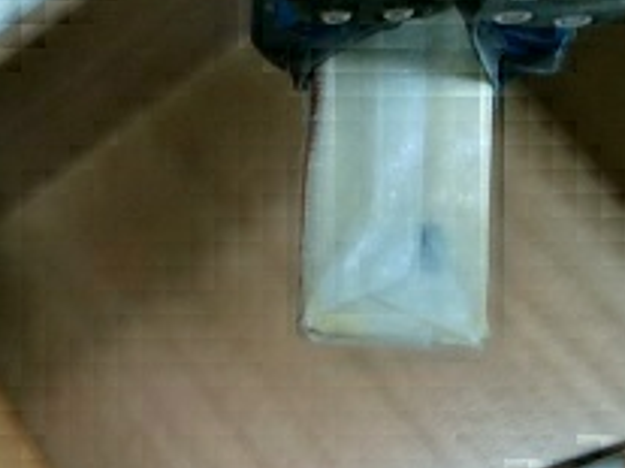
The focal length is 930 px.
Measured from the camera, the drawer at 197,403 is 31.6 centimetres away.
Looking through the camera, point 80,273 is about 32.8 centimetres away.
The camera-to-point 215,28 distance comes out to 33.4 centimetres.
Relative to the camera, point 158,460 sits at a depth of 31.1 centimetres.
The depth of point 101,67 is 29.5 centimetres.
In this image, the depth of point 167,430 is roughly 31.4 centimetres.
